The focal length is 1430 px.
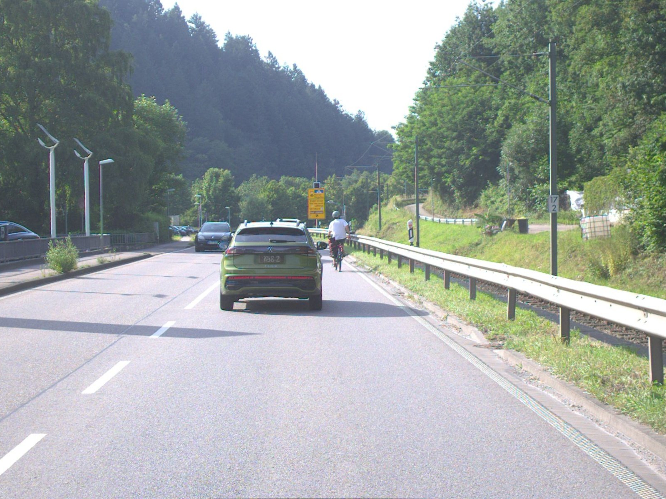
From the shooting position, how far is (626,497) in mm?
7874

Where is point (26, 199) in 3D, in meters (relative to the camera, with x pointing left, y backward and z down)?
(16.24, -75.38, -2.61)

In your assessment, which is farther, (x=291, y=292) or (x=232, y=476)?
(x=291, y=292)

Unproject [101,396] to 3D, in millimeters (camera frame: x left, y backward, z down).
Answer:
(1980, -12192, 1248)

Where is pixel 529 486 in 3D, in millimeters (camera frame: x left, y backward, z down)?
(-1136, -8258, 1362)

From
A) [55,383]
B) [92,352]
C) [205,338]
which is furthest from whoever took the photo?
[205,338]

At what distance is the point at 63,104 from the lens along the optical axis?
74.3m

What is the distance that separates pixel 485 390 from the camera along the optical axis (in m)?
12.7

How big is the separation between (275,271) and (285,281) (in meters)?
0.24

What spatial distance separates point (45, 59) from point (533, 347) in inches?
2422

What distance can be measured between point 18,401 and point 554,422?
444cm

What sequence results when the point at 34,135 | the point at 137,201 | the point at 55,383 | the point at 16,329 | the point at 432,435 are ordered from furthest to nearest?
the point at 137,201 → the point at 34,135 → the point at 16,329 → the point at 55,383 → the point at 432,435

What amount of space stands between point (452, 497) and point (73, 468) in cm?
242

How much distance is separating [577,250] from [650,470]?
51.5 metres

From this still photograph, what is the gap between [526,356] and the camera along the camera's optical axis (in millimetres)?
15143

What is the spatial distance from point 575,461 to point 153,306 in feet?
53.4

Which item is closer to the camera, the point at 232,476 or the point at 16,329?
the point at 232,476

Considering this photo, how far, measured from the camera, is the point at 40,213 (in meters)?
74.9

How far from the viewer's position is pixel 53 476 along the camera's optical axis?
27.8ft

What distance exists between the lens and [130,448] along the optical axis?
9.40 metres

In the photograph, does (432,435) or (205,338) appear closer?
(432,435)

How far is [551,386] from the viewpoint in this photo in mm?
13144

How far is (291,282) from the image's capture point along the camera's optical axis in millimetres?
22724
